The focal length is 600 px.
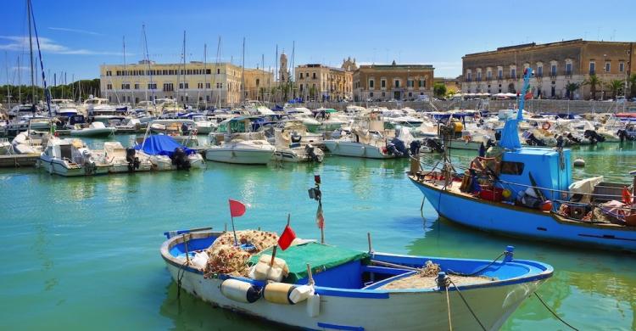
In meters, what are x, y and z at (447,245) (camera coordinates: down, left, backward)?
(2.21, -3.57, -16.66)

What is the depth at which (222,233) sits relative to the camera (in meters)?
13.8

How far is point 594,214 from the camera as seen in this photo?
15.2m

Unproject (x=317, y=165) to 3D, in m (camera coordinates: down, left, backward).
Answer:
(0.03, 0.03, -36.91)

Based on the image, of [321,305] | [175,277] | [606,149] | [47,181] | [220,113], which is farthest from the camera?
[220,113]

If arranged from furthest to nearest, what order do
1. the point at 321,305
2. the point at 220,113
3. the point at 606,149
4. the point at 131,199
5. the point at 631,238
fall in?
the point at 220,113
the point at 606,149
the point at 131,199
the point at 631,238
the point at 321,305

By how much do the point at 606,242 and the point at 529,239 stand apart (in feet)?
6.29

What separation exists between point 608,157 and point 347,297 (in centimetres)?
3821

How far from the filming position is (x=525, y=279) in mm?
9297

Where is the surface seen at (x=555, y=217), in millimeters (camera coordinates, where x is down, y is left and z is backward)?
(1330, -6044, -15406)

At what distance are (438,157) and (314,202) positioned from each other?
18215 mm

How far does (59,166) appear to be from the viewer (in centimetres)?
3133

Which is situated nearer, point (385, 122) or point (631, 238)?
point (631, 238)

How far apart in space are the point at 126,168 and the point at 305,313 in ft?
78.9

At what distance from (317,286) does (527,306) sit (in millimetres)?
4498

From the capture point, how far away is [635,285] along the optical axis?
13.1 m

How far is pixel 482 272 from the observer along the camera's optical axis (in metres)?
10.5

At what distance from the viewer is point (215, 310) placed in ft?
37.8

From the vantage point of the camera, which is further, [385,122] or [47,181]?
[385,122]

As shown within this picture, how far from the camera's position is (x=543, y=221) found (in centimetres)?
1564

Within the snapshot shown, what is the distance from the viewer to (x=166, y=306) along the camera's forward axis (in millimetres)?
11984

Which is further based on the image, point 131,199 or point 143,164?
point 143,164

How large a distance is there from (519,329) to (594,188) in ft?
26.1
